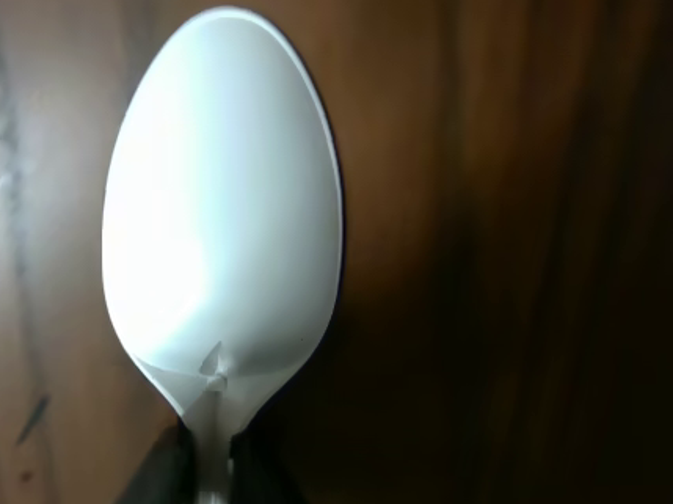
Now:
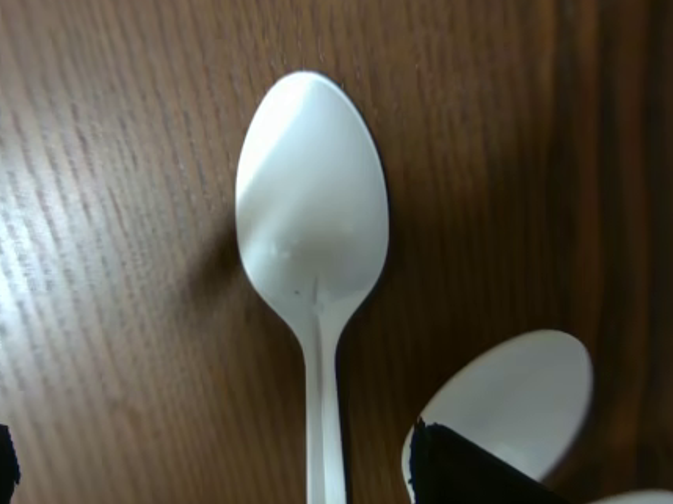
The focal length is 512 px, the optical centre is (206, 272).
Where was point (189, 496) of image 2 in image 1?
out of view
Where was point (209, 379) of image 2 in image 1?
out of view
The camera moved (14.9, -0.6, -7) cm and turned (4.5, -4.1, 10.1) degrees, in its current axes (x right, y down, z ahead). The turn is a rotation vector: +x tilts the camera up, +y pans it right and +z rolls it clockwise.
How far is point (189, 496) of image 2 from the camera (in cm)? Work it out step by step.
Match in image 1: out of view, so can't triangulate
Estimated depth ≈ 15.9 cm
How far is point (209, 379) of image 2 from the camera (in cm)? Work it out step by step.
Match in image 1: out of view, so can't triangulate
Estimated depth ≈ 14.6 cm
